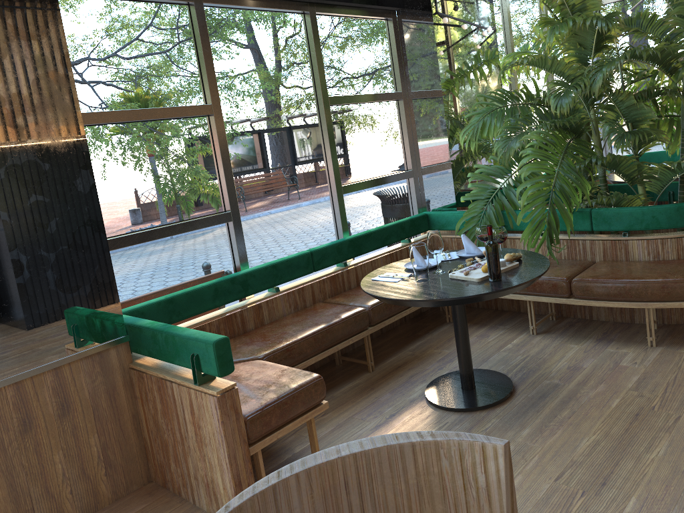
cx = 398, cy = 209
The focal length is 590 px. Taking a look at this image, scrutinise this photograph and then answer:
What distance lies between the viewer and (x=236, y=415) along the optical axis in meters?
2.54

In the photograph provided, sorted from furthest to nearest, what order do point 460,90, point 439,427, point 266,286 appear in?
point 460,90, point 266,286, point 439,427

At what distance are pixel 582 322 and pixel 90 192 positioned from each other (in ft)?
11.1

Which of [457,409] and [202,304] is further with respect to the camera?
[202,304]

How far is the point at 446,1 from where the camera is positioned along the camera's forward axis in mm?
5127

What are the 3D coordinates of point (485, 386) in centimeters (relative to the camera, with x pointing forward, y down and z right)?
(354, 106, 52)

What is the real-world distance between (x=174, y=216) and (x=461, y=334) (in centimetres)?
189

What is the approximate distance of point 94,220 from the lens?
286 cm

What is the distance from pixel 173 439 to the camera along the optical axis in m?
2.81

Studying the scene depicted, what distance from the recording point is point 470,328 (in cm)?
462

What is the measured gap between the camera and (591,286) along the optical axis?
3.89 metres

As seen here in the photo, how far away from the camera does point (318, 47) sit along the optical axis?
4.50 metres

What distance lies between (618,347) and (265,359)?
2.27 metres

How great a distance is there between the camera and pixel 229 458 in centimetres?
251

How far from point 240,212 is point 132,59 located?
1.16 metres

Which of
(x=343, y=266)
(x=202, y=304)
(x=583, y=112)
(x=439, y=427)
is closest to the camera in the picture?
(x=439, y=427)

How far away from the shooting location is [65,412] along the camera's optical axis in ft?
9.01

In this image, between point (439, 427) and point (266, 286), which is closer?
point (439, 427)

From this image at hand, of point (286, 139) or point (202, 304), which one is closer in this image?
point (202, 304)

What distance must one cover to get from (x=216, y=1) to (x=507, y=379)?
119 inches

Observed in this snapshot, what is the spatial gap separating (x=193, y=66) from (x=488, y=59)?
2.90 metres

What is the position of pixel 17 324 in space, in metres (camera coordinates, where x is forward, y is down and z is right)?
(2.61, 0.51, -1.67)

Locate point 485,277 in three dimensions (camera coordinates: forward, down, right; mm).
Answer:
(3170, 366, 464)
